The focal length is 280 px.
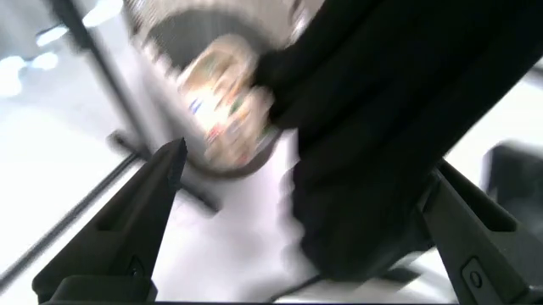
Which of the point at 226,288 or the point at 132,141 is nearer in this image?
the point at 226,288

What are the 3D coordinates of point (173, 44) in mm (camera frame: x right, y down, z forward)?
(-266, -300, 750)

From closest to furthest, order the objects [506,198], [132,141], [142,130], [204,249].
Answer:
[506,198] → [142,130] → [204,249] → [132,141]

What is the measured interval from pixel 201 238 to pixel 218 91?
48.7 centimetres

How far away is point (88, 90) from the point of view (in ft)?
3.04

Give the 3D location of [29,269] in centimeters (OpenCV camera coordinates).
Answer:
(-56.1, 27.0, 63.3)

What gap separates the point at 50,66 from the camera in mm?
955

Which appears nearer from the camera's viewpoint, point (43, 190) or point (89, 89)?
point (43, 190)

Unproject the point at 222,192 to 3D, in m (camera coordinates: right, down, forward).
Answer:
(-0.137, 0.111, 0.788)

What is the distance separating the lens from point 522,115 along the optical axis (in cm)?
105.8

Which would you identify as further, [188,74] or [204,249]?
[204,249]

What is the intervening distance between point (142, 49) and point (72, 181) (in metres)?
0.53

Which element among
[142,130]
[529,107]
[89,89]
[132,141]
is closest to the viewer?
[142,130]

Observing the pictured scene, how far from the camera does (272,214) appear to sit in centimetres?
77.7

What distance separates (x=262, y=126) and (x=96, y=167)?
621 mm

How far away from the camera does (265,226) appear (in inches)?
29.82

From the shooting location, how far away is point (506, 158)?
12.69 inches

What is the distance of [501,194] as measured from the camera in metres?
0.31

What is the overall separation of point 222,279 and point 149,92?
2.158ft

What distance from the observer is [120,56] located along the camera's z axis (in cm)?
103.0

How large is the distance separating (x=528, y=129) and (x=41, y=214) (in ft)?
5.26

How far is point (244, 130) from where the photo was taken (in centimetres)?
39.4

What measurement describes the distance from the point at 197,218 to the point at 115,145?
349 mm
